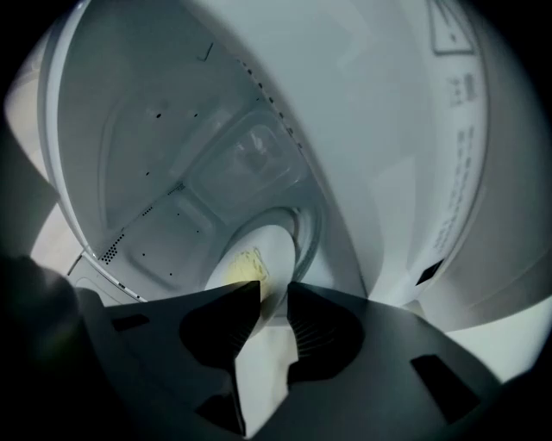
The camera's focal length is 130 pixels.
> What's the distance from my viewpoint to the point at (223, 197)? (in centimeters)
~34.7 centimeters.
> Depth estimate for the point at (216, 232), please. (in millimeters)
~371 millimeters.
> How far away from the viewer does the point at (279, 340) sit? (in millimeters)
~142 millimeters.
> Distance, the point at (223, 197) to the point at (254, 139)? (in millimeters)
~178 millimeters.
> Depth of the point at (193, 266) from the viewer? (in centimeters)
~27.5 centimeters.
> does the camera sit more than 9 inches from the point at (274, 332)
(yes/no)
No.
